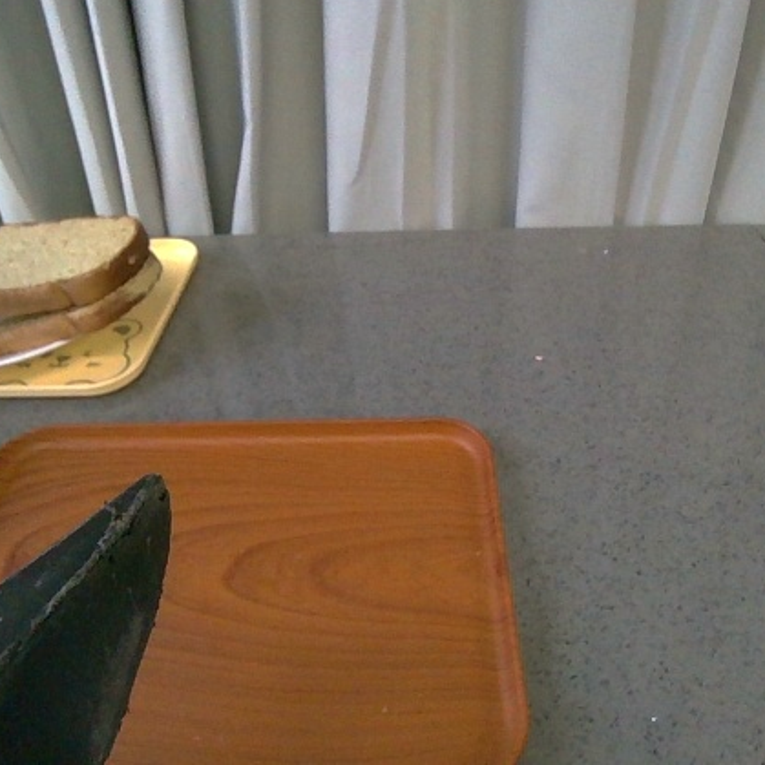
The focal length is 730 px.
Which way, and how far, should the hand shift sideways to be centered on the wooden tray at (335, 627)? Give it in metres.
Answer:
0.046 metres left
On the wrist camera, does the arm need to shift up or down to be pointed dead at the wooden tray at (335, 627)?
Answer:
down
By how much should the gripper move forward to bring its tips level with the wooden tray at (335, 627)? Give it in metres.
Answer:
0.158 metres
